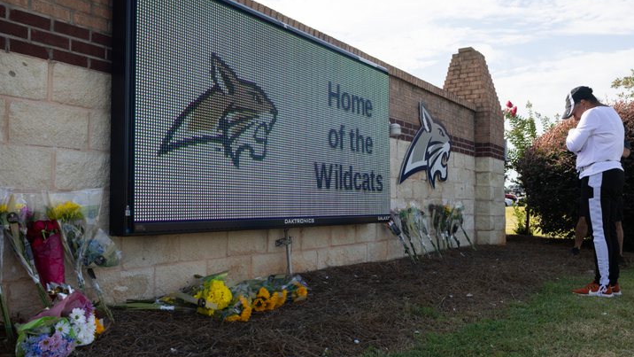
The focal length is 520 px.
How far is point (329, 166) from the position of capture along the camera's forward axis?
5491mm

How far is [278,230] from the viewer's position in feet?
16.6

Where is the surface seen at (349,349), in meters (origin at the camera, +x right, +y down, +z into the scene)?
(0.20, 1.04, 3.14)

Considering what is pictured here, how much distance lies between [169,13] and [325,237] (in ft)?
9.71

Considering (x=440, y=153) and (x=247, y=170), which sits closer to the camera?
(x=247, y=170)

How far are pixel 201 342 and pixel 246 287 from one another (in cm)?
91

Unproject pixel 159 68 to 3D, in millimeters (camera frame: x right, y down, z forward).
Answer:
(-1109, -774, 3637)

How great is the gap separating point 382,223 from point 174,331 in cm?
396

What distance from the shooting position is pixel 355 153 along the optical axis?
5.97 meters

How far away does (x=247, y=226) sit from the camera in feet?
14.2

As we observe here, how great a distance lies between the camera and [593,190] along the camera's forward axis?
491cm

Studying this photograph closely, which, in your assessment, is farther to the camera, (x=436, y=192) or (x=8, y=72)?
(x=436, y=192)

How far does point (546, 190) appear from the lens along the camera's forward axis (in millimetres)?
10077

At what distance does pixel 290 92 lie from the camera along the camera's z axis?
493cm

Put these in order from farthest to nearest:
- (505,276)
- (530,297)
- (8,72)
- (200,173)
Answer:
(505,276) → (530,297) → (200,173) → (8,72)

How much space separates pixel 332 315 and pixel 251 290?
26.4 inches

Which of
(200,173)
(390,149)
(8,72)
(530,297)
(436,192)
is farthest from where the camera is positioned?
(436,192)

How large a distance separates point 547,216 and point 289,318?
27.3ft

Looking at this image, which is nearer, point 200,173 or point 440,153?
point 200,173

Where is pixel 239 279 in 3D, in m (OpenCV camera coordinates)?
(-0.69, 0.89, 4.57)

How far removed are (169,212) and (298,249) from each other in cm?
193

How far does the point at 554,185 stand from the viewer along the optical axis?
10.0 m

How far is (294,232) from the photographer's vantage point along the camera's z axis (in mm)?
5269
